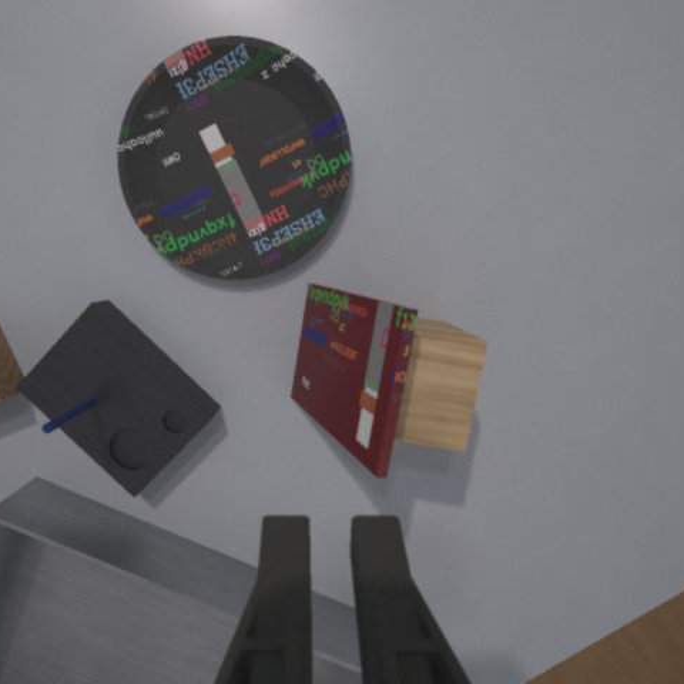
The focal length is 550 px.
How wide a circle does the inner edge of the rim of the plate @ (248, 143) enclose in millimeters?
135
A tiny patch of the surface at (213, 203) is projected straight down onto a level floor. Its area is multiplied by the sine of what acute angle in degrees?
90
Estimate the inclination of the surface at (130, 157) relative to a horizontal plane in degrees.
29
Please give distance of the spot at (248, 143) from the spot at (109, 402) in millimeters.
186
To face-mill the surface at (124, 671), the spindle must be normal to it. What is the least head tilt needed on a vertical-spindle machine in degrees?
0
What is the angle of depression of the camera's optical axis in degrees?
82
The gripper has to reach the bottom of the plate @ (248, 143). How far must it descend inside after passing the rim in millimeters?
9
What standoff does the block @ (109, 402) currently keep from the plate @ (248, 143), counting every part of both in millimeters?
50
